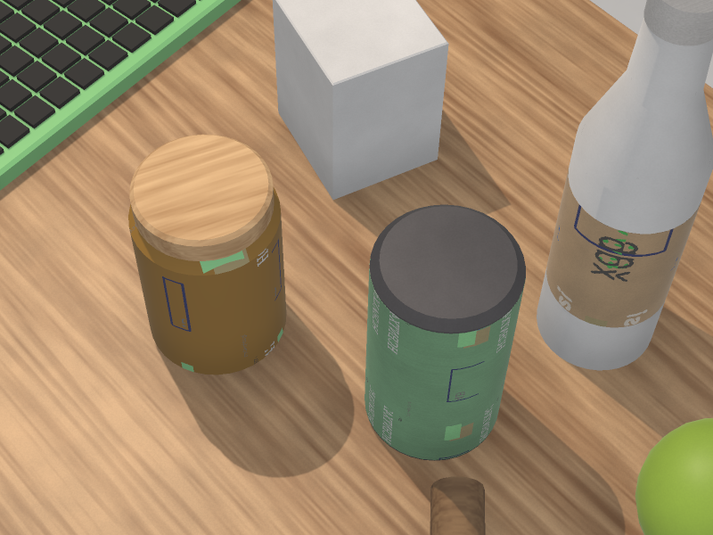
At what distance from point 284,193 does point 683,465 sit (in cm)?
27.3

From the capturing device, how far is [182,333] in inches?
24.96

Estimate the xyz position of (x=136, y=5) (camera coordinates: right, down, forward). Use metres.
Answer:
(-0.131, -0.156, 0.793)

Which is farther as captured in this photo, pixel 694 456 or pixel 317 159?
pixel 317 159

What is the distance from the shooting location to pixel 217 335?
631mm

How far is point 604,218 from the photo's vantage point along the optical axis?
0.577m

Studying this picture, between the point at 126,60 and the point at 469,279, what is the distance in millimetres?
309

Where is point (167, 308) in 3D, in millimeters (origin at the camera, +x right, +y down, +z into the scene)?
(-88, 19, 622)

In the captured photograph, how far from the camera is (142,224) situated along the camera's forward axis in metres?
0.583

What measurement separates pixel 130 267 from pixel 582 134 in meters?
0.260

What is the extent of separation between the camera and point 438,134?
2.397ft

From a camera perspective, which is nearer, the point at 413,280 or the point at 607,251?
the point at 413,280

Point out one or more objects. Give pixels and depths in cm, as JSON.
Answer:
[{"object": "jar", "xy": [209, 252], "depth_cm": 58.1}, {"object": "bottle", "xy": [632, 193], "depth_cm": 55.8}]

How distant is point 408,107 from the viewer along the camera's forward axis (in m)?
0.699

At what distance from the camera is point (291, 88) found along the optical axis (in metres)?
0.724

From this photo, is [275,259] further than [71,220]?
No

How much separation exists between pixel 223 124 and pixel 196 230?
0.639 ft

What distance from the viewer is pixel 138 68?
77.1 cm
